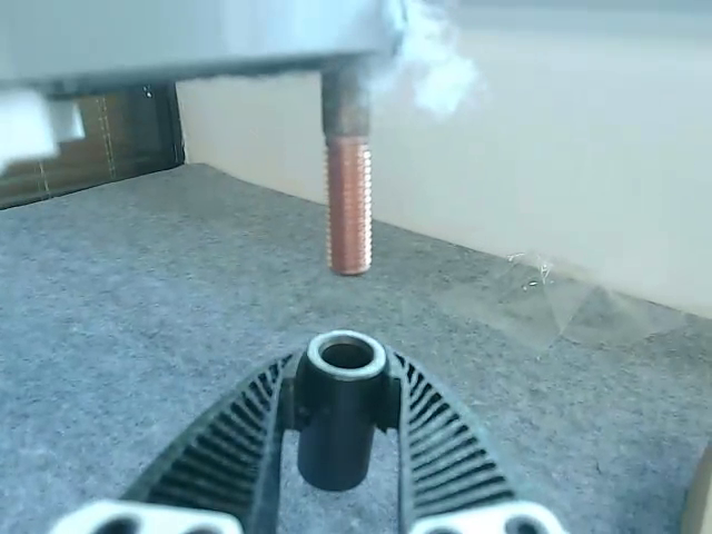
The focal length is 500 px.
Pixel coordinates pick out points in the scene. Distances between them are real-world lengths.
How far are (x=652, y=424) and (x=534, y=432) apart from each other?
0.075 metres

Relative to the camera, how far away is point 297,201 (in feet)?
2.131

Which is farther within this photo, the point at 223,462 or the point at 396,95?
the point at 396,95

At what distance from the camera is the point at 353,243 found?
0.112 metres

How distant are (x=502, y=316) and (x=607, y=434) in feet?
0.427

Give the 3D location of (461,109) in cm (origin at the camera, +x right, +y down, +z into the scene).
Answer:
(8.9, -15.4, 49.2)

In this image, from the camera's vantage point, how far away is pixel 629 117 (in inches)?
16.02

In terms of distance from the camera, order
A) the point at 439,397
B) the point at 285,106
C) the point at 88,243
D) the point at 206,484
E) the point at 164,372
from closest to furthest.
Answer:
the point at 206,484
the point at 439,397
the point at 164,372
the point at 88,243
the point at 285,106

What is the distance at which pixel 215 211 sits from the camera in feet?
2.010

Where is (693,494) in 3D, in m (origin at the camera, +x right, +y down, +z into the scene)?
(0.149, 0.104, 0.229)

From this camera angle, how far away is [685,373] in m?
0.353

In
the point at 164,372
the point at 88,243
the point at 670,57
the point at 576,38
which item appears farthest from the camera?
the point at 88,243

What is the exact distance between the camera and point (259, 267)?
0.482m

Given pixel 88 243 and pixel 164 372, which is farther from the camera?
pixel 88 243

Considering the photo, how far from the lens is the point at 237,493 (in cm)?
8.1

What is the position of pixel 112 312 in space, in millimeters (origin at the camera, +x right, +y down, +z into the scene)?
(-208, 36, 408)

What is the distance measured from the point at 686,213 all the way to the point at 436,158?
0.762 ft

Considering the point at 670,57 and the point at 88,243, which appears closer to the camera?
the point at 670,57

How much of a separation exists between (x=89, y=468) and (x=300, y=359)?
0.215m

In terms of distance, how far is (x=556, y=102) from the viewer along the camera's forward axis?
1.432ft

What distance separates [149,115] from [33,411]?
0.532 meters

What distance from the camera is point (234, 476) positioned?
8.4 cm

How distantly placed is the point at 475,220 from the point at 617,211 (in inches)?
5.38
